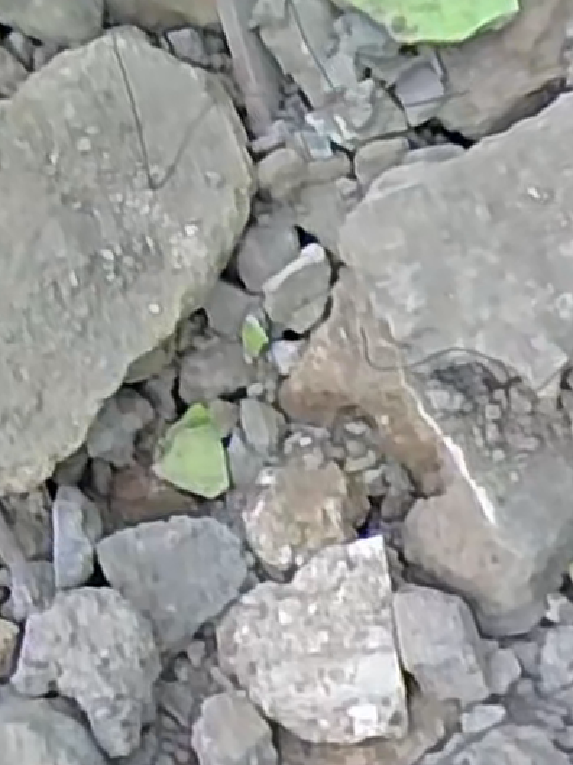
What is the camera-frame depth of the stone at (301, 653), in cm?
49.3
